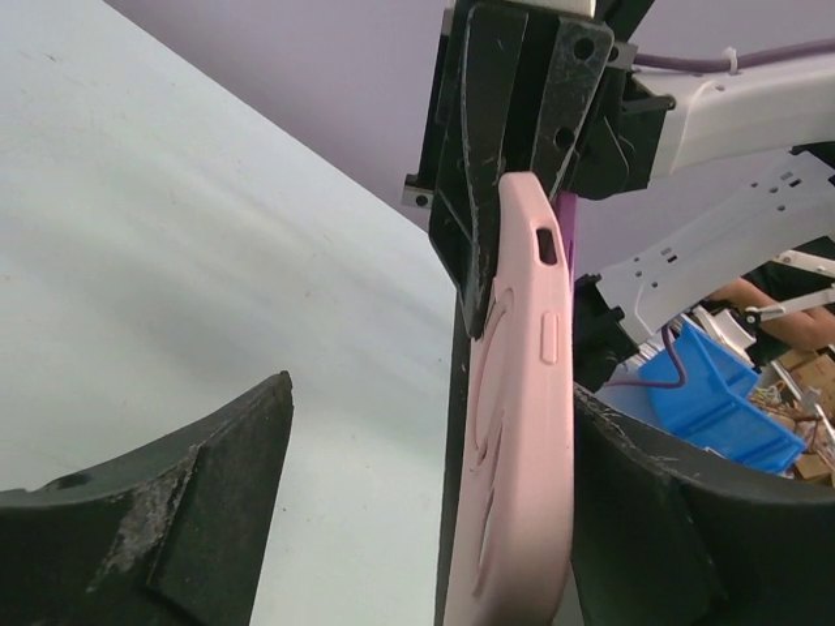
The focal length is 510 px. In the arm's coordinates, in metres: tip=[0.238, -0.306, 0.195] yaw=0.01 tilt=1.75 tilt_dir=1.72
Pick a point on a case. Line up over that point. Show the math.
Case: at (522, 432)
Going straight down, the gripper lands at: (192, 607)
Offset right in the picture ≈ 0.008 m
Offset up in the picture ≈ -0.037 m (measured parallel to the ground, though from here the point appears above the landing spot)
Picture right, in the arm's axes = (cos(yaw), sin(yaw)) = (cos(0.01), sin(0.01)) = (1.000, 0.010)
Picture up, in the arm's axes = (-sin(yaw), cos(yaw)) = (-0.010, 1.000)
Move = offset right × picture right + offset up × picture up = 0.008 × (1.000, 0.010) + (-0.037) × (-0.010, 1.000) = (0.008, -0.037) m
Target = tip + move = (0.238, -0.306) + (0.008, -0.037) = (0.246, -0.343) m
Distance to move = √(0.008² + (-0.037)²) = 0.038 m
Lined up before moving (within 0.02 m)? 0.038 ≥ 0.02, so no
